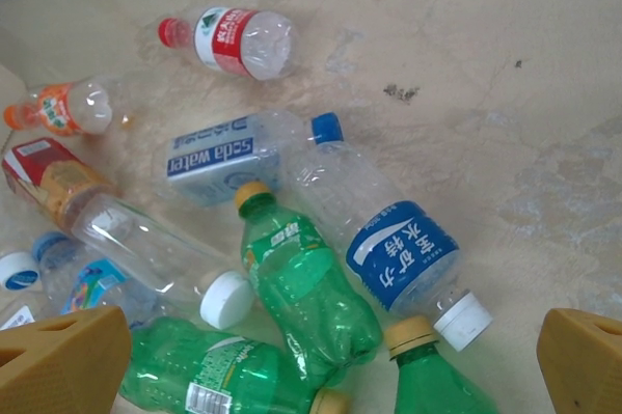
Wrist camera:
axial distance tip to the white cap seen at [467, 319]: 10.5 centimetres.
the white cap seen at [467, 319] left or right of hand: Right.
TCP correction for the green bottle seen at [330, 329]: Left by 0.2 centimetres, down by 12.0 centimetres.
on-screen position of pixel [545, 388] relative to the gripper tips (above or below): Below.
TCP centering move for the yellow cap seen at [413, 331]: Right by 4.8 centimetres, down by 11.6 centimetres.
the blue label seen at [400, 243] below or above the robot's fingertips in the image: Above.
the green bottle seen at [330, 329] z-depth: 24.7 centimetres.
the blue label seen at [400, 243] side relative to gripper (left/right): Right.
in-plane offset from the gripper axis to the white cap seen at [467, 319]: Right by 7.7 centimetres, down by 10.4 centimetres.
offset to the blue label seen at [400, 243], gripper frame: Right by 4.0 centimetres, down by 7.2 centimetres, forward by 13.3 centimetres.
